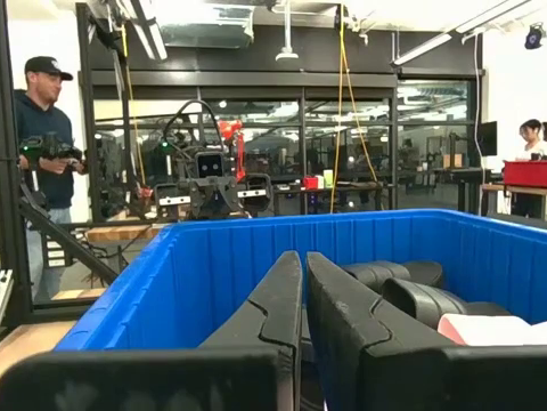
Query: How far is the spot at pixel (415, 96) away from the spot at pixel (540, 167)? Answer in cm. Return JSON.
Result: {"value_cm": 258}
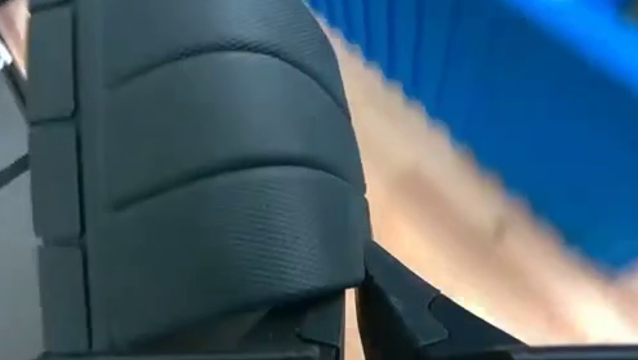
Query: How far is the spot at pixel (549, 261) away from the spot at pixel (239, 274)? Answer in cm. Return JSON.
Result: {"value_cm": 33}
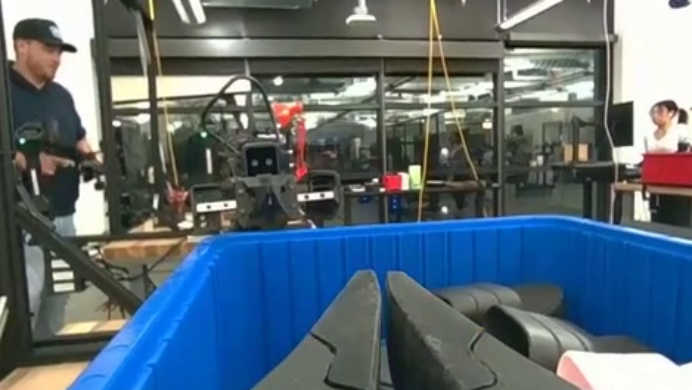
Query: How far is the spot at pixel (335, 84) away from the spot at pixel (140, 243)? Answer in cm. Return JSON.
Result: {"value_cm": 399}
